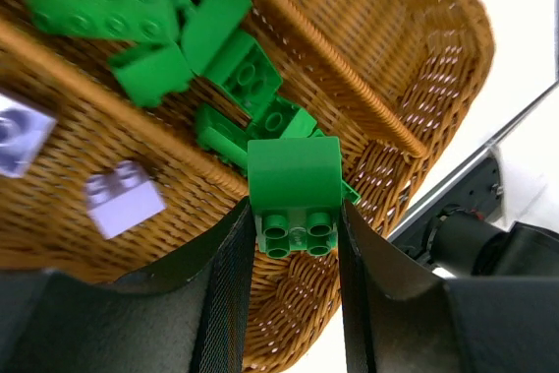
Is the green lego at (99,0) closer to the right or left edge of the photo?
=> Left
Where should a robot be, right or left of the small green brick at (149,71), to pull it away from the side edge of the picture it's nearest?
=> Right
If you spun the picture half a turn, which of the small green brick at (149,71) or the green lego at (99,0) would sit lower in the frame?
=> The green lego
